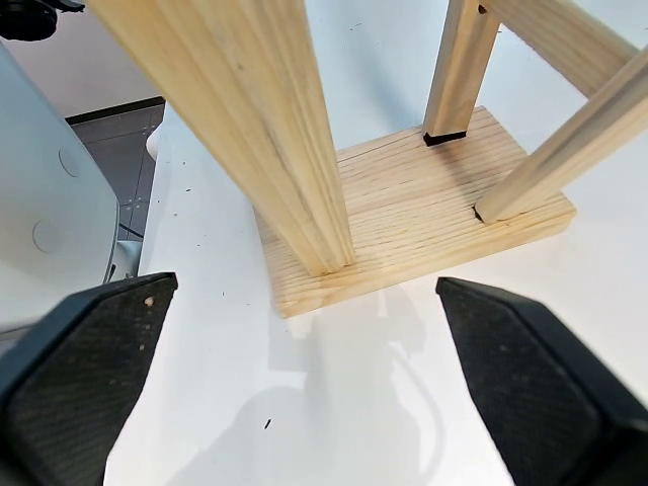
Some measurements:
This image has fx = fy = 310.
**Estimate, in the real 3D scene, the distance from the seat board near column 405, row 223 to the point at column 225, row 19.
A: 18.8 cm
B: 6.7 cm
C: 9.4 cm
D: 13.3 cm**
A

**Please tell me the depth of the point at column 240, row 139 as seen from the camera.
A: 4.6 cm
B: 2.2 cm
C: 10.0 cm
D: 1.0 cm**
C

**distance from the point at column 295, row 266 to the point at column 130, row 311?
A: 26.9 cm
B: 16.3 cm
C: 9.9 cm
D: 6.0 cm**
B

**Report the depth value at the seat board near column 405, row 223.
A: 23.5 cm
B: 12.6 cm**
A

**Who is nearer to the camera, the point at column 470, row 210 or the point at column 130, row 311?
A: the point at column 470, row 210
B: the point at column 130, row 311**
B

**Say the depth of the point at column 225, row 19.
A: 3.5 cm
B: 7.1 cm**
B

